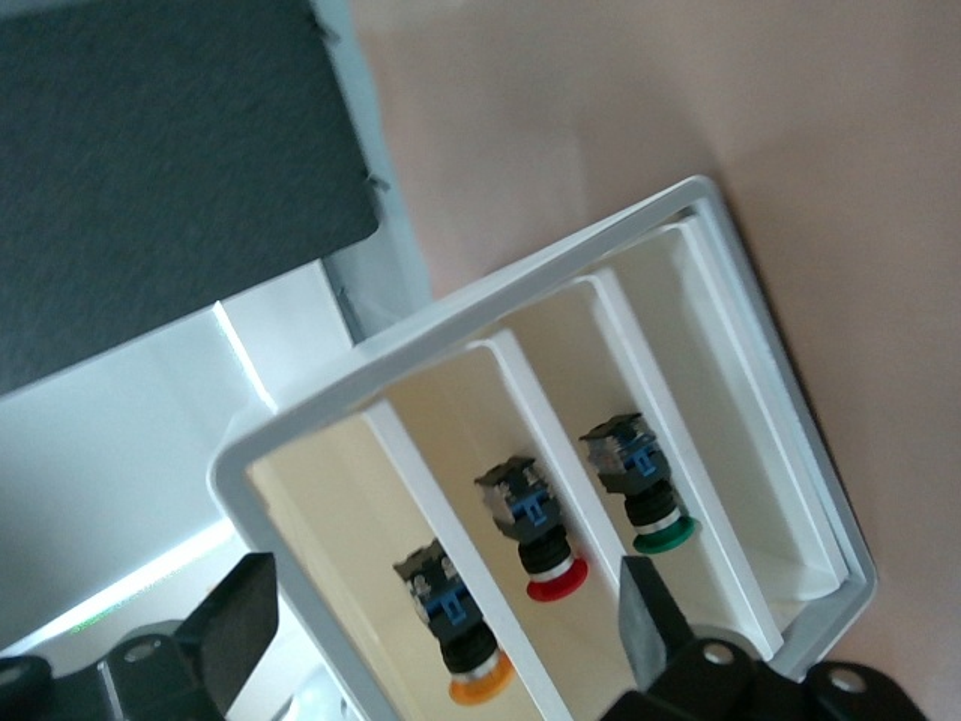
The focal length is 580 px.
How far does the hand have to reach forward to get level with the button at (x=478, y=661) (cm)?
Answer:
That'd be 12.0cm.
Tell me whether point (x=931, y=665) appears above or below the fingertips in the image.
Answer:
Point (x=931, y=665) appears below the fingertips in the image.
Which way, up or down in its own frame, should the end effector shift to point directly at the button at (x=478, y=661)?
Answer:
The gripper should go down.
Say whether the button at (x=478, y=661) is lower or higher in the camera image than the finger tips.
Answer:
The button at (x=478, y=661) is lower in the camera image.
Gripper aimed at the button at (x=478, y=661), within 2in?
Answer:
No.
